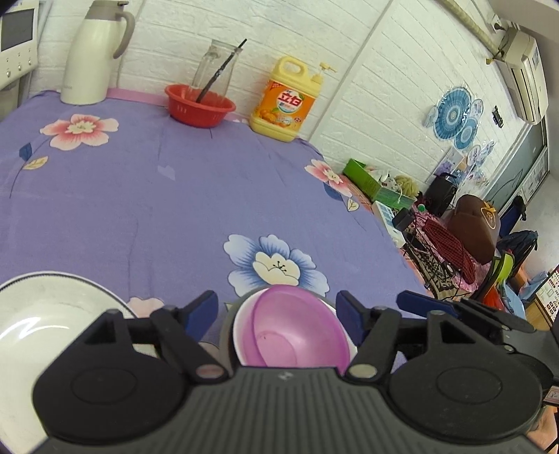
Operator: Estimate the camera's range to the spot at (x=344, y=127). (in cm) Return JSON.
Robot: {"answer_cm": 91}
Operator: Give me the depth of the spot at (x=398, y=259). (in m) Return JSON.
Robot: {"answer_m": 0.49}
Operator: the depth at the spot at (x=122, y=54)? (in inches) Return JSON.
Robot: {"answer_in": 19}
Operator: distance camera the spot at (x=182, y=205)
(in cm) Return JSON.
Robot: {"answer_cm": 34}
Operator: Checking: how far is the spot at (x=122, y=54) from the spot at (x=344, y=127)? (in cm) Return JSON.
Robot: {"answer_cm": 79}
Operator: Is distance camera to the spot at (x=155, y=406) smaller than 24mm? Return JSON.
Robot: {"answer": false}
